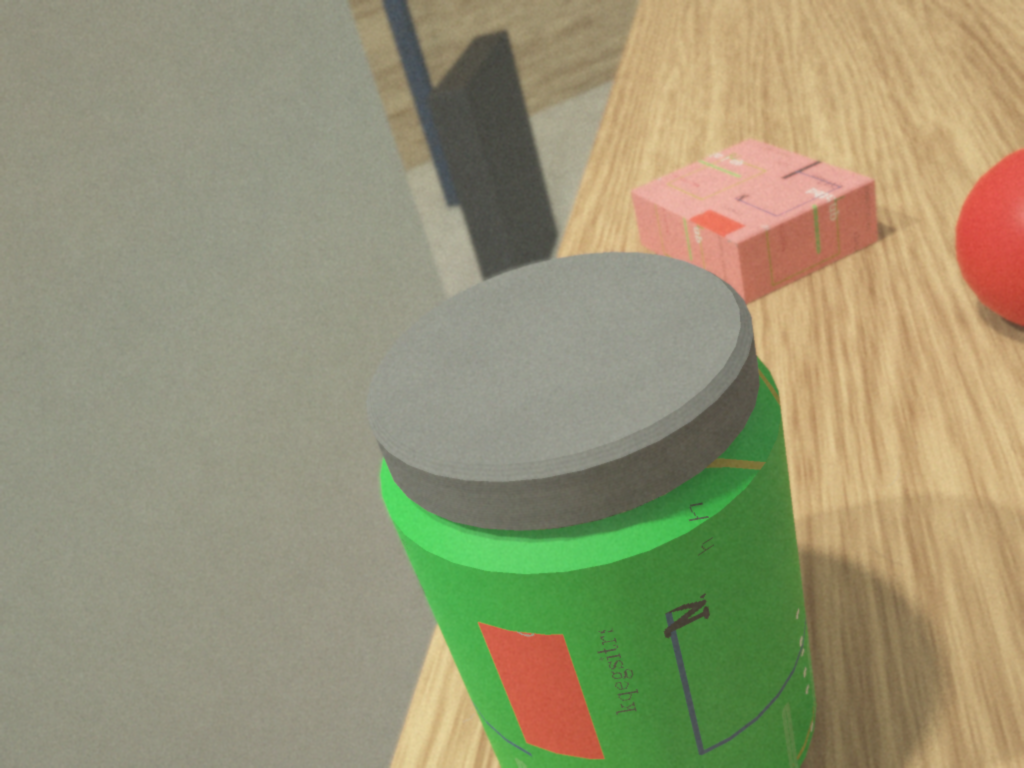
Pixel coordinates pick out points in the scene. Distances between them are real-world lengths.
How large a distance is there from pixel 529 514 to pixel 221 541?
1.849 ft

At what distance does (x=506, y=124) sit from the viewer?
229.2 cm

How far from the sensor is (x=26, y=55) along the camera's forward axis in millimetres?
535

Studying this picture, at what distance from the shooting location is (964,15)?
0.615 m

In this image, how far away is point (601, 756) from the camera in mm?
184

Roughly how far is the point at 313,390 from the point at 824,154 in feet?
1.594

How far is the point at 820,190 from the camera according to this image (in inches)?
15.36

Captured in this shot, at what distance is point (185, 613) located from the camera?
0.621 m

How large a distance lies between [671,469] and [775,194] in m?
0.279

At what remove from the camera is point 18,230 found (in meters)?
0.518

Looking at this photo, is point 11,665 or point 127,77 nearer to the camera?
point 11,665

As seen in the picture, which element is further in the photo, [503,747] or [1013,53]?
[1013,53]

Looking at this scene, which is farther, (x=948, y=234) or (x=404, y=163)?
(x=404, y=163)

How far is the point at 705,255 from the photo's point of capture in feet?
1.316

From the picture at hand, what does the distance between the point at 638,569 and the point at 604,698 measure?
0.108 feet

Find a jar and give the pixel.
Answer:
(603, 515)

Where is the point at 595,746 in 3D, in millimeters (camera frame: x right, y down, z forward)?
(17, 72, 182)

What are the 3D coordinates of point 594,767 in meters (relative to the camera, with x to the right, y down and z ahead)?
(0.017, 0.078, 0.187)
